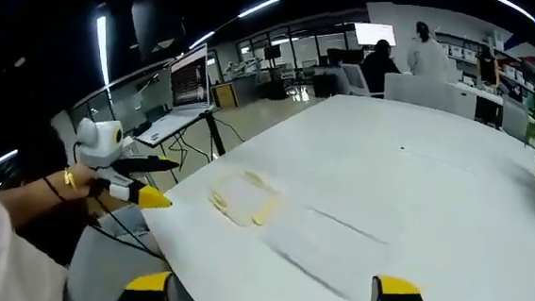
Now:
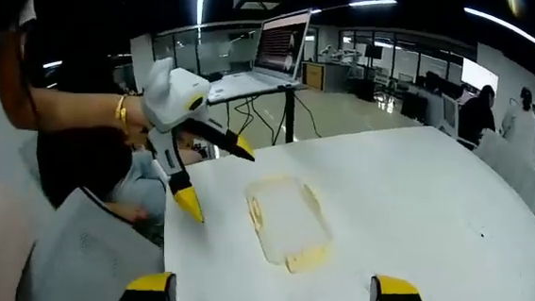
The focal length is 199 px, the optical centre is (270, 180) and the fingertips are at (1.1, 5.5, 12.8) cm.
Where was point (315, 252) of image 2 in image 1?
[270, 207]
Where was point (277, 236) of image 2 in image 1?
[240, 209]
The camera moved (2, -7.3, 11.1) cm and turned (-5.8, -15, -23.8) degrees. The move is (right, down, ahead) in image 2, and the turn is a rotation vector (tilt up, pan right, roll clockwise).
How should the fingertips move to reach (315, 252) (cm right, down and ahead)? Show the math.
In image 1: (270, 207)
Lens distortion: too large to triangulate
Estimated depth ≈ 26.6 cm
Right of the camera ≈ 6.5 cm
Down from the camera ≈ 10.3 cm
Offset = (right, down, depth) - fingertips = (6.5, 10.3, 26.6) - (1.1, 5.5, 12.8) = (5.4, 4.8, 13.8) cm
If I closed now, would that point be between the fingertips? no
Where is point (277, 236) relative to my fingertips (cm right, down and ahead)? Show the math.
In image 1: (240, 209)
Lens distortion: small
With the camera's turn undone = (240, 209) rotated by (5.8, 15, 23.8) degrees = (286, 185)
Shift in y = 185 - 236 = -51 px
Pixels from centre = 185 - 180 = 5 px
Depth = (focal length × move down - pixels from centre × move ahead) / shift = (199 × (-7.3) - 5 × 11.1) / (-51) = (-1452.7 - 55.5) / (-51) = -1508.2 / (-51) = 29.6 cm
Right of the camera ≈ 1.1 cm
Down from the camera ≈ 8.5 cm
Offset = (right, down, depth) - fingertips = (1.1, 8.5, 29.6) - (1.1, 5.5, 12.8) = (0.0, 3.0, 16.8) cm
If I closed now, would that point be between the fingertips? no
